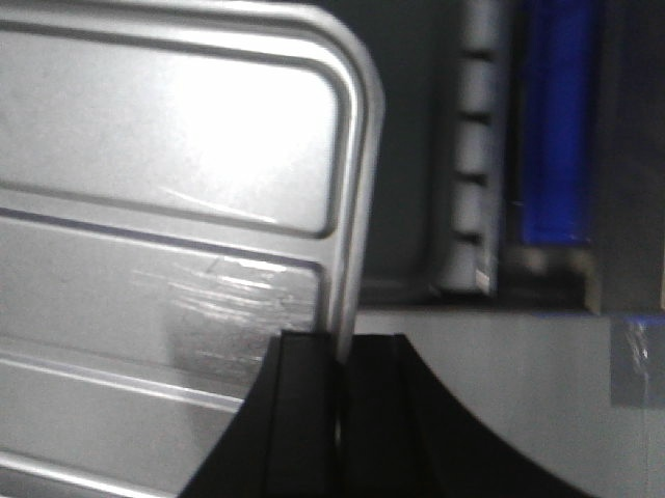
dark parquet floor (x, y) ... can't see any dark parquet floor
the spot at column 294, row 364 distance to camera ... 9.8cm
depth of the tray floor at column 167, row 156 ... 11.8cm
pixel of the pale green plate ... no pale green plate in this image
